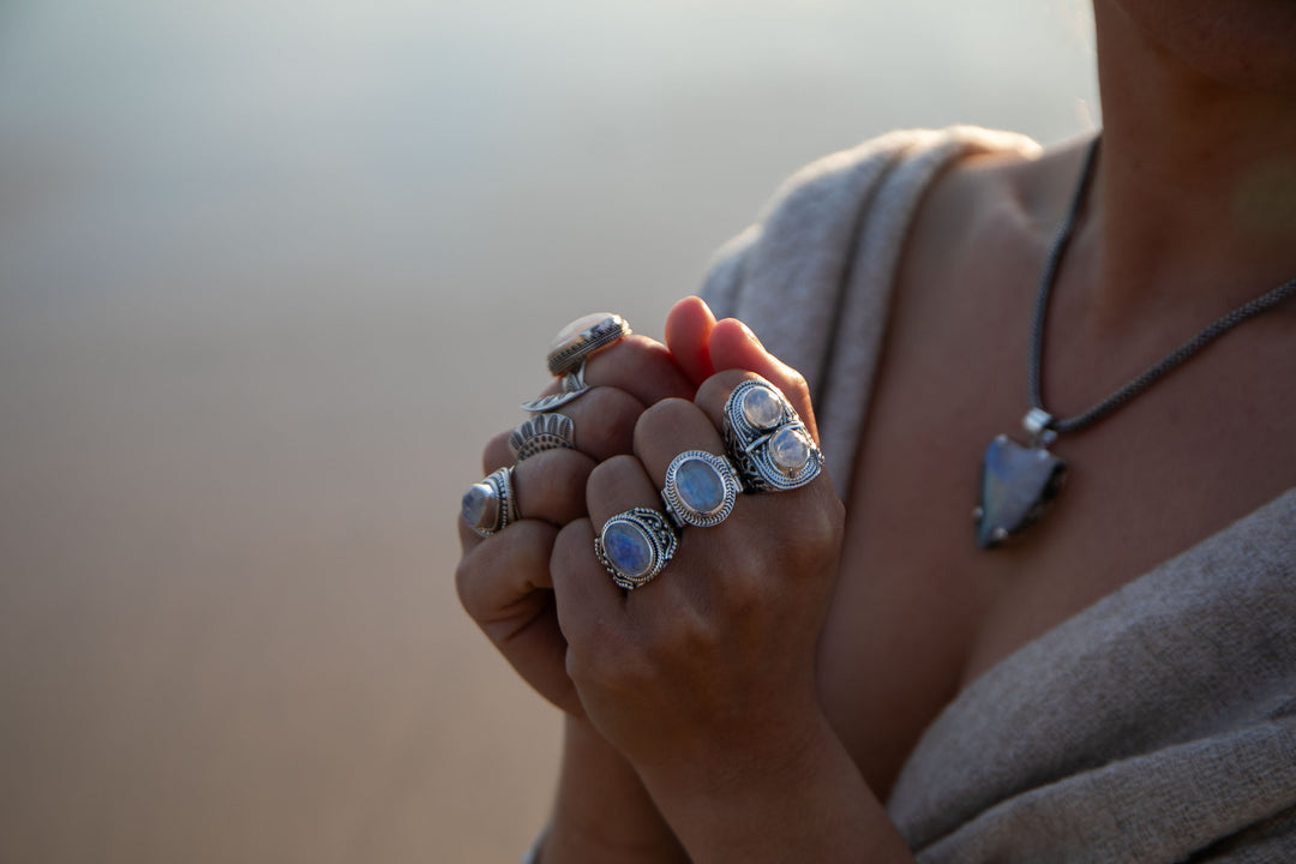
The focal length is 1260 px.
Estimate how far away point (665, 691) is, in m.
0.291
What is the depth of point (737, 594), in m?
0.284
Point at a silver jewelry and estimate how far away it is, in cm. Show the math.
Pixel: (768, 439)
Endpoints: (736, 388), (797, 487)
Size in pixels = √((797 - 736)² + (487 - 388)²) = 116 px
Actual size ≈ 2.7 cm
Distance = focal length × actual size / size in pixels = 1260 × 2.7 / 116 = 29.3 cm
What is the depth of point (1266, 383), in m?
0.353
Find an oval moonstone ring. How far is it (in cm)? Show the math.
Pixel: (635, 547)
Endpoints: (609, 571), (665, 519)
Size in pixels = √((665 - 609)² + (571 - 519)²) = 76 px
Actual size ≈ 1.8 cm
Distance = focal length × actual size / size in pixels = 1260 × 1.8 / 76 = 29.8 cm
